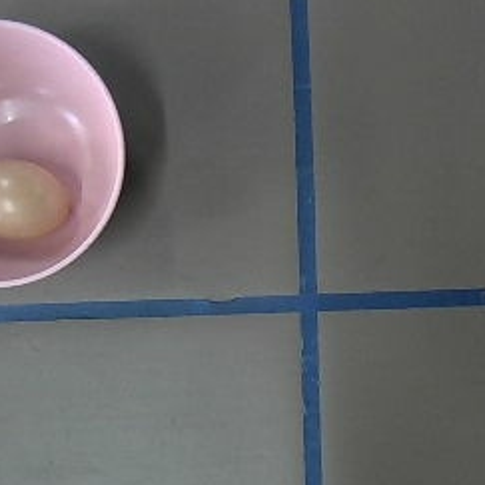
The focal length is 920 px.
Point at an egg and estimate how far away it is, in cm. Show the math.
Position in the image: (14, 196)
Edges: (14, 160), (14, 244)
Size in the image = 244 − 160 = 84 px
Real size ≈ 4.5 cm
Depth = focal length × real size ÷ size in the image = 920 × 4.5 ÷ 84 = 49.3 cm
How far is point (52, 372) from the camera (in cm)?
52.7
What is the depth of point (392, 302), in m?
0.52
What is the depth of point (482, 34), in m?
0.52
